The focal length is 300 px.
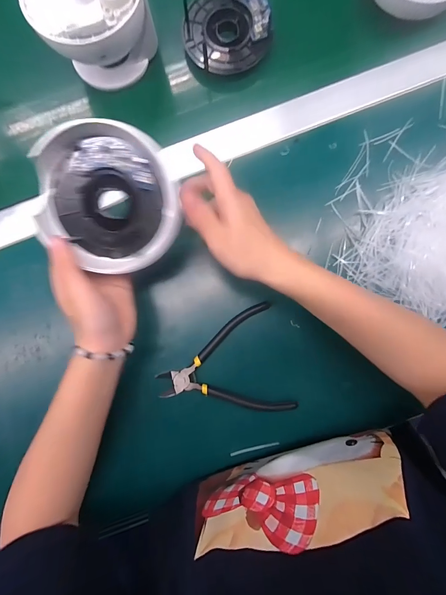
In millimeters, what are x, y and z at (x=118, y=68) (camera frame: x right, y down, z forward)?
(-123, -269, 352)

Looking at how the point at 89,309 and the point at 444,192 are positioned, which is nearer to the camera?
the point at 89,309

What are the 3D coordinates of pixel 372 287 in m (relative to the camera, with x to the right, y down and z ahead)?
(0.170, -0.012, 0.340)

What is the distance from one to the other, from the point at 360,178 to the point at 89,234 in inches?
11.91

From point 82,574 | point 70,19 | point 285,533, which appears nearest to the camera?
point 285,533

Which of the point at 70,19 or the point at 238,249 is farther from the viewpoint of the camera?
the point at 70,19

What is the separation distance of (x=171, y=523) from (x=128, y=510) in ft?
0.156

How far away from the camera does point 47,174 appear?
0.250 meters

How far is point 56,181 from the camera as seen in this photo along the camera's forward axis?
10.14 inches

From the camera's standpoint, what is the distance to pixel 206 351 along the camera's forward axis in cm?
33.5

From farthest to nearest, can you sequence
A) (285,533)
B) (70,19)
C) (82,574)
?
(70,19), (82,574), (285,533)

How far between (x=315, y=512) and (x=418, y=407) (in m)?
0.162

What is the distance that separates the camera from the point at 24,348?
0.343m

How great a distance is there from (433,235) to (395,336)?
145mm

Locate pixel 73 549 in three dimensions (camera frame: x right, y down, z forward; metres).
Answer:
(-0.134, 0.226, 0.268)

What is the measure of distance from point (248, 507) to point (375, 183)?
13.86 inches

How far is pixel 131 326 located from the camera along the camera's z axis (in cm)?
29.0

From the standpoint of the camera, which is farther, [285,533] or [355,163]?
[355,163]

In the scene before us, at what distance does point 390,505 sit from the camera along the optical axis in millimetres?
194

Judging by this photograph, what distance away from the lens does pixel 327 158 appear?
350 mm

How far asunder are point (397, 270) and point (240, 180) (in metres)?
0.207

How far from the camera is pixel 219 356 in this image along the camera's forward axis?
33.8 cm

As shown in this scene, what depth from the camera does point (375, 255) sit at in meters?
0.340
